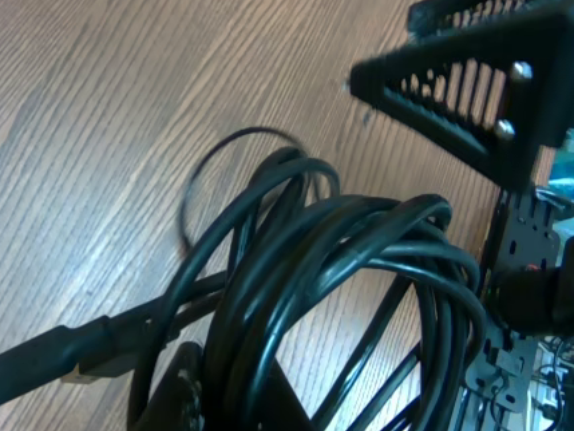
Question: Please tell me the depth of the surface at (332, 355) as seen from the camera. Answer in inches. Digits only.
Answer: 16.6

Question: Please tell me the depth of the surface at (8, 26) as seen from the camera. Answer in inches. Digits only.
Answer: 15.2

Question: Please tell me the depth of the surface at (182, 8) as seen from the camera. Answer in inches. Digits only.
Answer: 17.9

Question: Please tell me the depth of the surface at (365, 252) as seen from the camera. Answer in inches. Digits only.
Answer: 3.7

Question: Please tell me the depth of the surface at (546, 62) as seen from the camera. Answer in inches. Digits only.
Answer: 6.1

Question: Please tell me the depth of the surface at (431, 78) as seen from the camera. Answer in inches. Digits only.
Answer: 7.4

